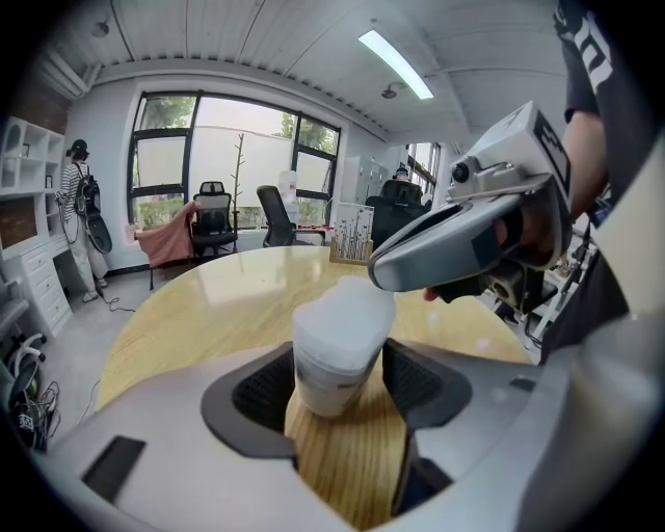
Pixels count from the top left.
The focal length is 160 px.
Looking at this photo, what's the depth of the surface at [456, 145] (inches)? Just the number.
189.9
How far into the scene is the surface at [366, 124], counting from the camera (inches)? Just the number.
103.6
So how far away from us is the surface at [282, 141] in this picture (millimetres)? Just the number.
2252
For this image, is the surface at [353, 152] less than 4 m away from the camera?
Yes
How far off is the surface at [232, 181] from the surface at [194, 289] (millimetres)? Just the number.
2700
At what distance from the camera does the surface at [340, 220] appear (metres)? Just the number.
0.372
